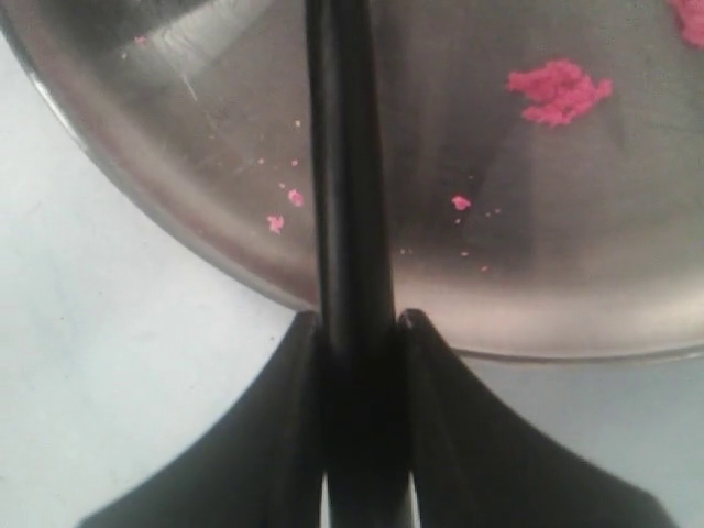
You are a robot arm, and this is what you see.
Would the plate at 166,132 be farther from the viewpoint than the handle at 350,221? yep
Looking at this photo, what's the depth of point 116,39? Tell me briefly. The scene depth at point 116,39 is 13 cm.
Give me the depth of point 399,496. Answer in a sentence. Relative to the camera, point 399,496 sits at a depth of 6 cm.
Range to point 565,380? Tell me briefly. In camera coordinates, point 565,380 has a depth of 14 cm.
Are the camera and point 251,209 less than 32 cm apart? yep
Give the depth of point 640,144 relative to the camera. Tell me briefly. The distance between the lens and point 640,144 is 12 cm.
